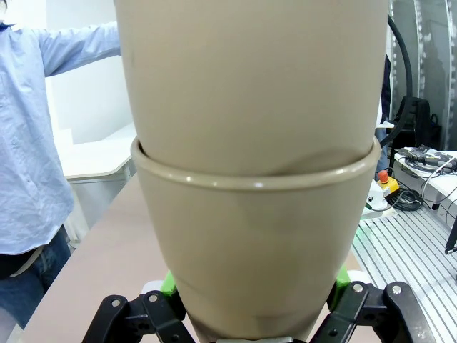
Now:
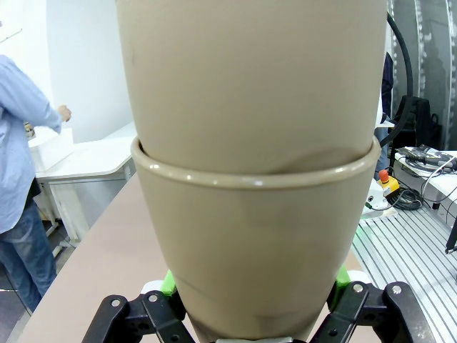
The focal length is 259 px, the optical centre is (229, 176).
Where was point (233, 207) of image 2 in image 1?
[237, 210]
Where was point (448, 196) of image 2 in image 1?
[447, 197]
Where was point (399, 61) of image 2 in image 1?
[399, 62]
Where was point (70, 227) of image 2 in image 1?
[70, 228]
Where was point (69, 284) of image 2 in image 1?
[69, 284]
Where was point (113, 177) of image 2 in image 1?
[113, 178]
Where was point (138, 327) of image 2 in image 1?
on the gripper
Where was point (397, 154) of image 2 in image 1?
[396, 155]
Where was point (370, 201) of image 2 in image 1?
[369, 202]
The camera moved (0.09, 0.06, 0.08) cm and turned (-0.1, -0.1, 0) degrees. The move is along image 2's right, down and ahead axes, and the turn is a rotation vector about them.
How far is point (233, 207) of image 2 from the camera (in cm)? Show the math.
In image 1: (237, 210)
Lens distortion: small
Without the rotation = (237, 210) rotated by (0.1, 0.1, 0) degrees = (237, 210)
Parallax in x = 237 - 233 = 4 px, too small to triangulate
Depth ~ 6.2 cm
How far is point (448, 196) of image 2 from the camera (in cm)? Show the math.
In image 1: (447, 197)
Lens distortion: too large to triangulate
Depth ~ 66.0 cm
